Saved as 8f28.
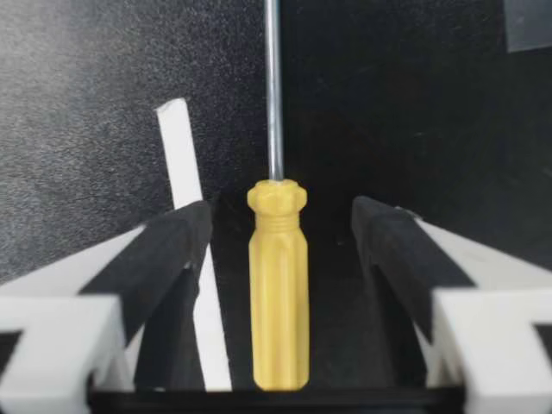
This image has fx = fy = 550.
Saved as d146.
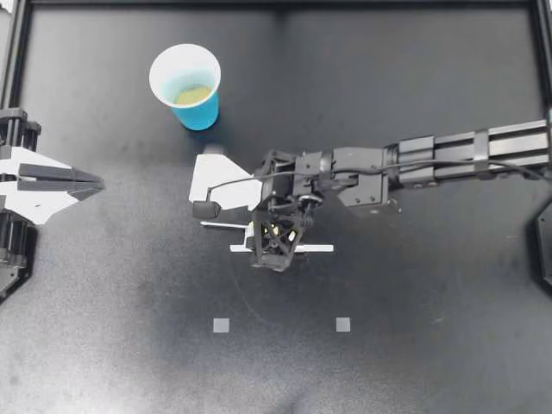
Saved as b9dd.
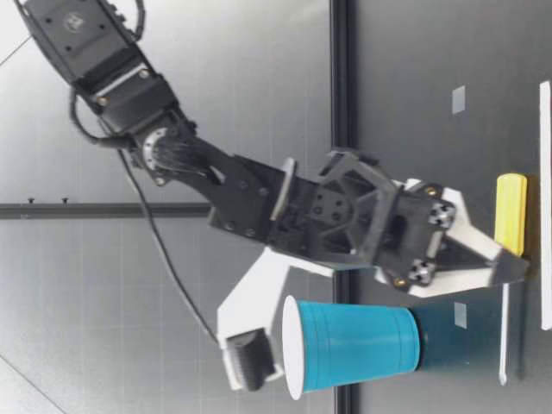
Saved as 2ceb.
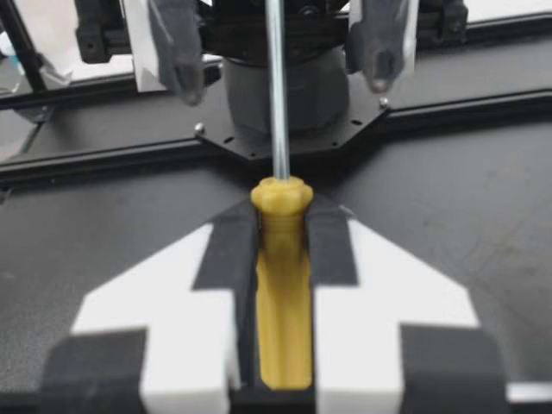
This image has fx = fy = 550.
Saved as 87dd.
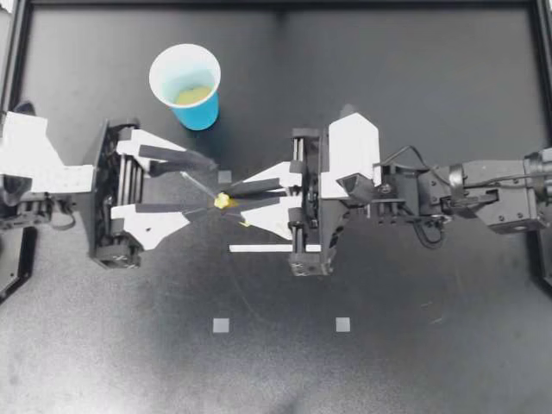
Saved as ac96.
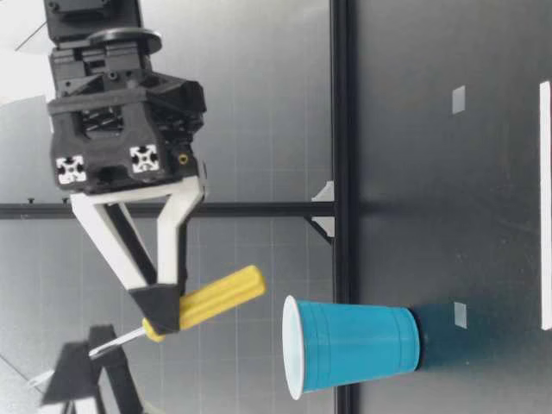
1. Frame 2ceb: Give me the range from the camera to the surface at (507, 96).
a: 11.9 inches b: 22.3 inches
b
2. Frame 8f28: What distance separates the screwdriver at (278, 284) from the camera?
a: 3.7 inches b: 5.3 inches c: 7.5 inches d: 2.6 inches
b
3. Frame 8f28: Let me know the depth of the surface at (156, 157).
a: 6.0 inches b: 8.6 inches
a
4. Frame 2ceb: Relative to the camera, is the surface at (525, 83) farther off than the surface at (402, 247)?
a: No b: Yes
b
